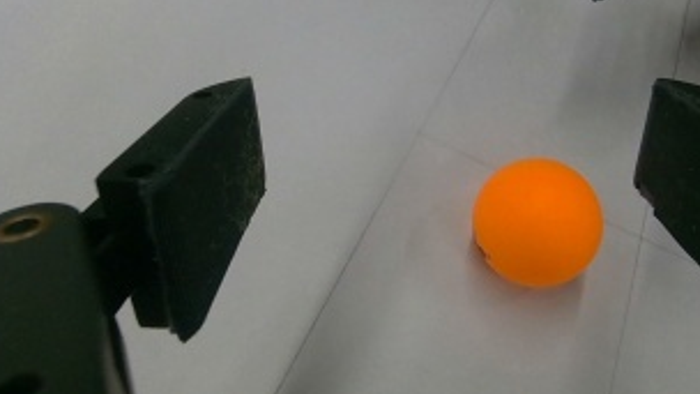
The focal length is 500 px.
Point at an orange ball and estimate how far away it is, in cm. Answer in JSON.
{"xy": [535, 208], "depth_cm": 14.2}
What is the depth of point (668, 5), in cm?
26.9
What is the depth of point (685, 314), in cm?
17.3
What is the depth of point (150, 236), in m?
0.069
